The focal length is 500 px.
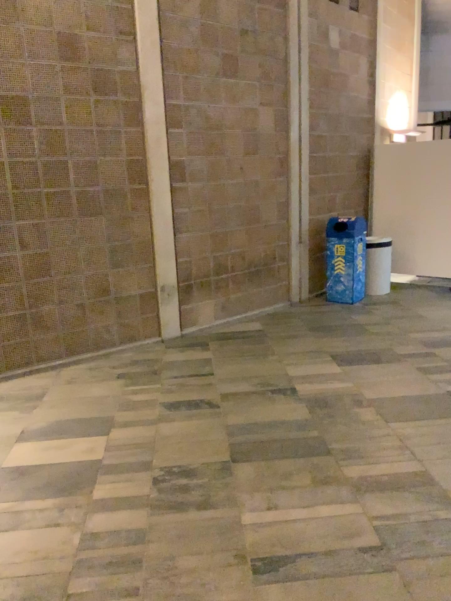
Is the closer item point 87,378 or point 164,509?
point 164,509

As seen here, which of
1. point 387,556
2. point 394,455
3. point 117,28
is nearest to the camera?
point 387,556

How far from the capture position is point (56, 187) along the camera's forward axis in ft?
14.0

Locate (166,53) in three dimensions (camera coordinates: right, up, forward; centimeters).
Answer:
(-54, 225, 466)

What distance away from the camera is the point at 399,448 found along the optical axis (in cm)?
292

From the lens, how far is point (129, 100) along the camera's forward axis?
450 cm

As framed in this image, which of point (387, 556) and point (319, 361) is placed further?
point (319, 361)

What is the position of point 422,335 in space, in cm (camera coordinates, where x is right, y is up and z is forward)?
(189, -40, 475)

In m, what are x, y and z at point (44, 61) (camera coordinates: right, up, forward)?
(-1.46, 1.89, 4.03)

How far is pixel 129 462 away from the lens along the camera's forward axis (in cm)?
293

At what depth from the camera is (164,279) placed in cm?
495

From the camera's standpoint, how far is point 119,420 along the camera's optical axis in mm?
3451

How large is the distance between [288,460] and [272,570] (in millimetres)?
840

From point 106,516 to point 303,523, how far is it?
3.17ft

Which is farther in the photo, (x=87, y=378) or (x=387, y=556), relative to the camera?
(x=87, y=378)

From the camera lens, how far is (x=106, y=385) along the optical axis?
4055mm

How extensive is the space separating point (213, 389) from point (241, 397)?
0.26 m

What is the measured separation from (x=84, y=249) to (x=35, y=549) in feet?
9.07

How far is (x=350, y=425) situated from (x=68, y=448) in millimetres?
1797

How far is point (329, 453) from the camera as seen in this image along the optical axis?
2928 millimetres

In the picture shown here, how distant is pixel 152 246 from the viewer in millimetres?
4820

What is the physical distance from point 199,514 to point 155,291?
2.78m

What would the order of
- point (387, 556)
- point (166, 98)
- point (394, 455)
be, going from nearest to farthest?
point (387, 556), point (394, 455), point (166, 98)
